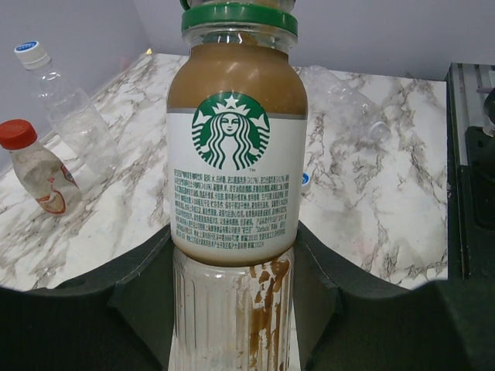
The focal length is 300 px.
(1) To make space for a caption beside the blue-white cap located at (32, 53), away from the green cap located at (229, 11), should the image be padded on the left or right edge?
Solution: left
(2) If I put my fingers on the right side of the green cap located at (229, 11), from the camera's view, are they between the green cap located at (229, 11) and the bottle located at (74, 119)?
Solution: no
(3) Compared with the bottle located at (74, 119), does the blue-white cap located at (32, 53) have more room between it and the photo's top edge?
Solution: no
(4) Sweeping sideways from the photo's centre, which direction gets you to the edge without ever passing the bottle located at (74, 119), right or left?
Solution: right
(5) If this were one lens of a stereo pair, which would show the smaller disparity between left and right images: the blue-white cap located at (32, 53) or the green cap located at (229, 11)?
Solution: the blue-white cap
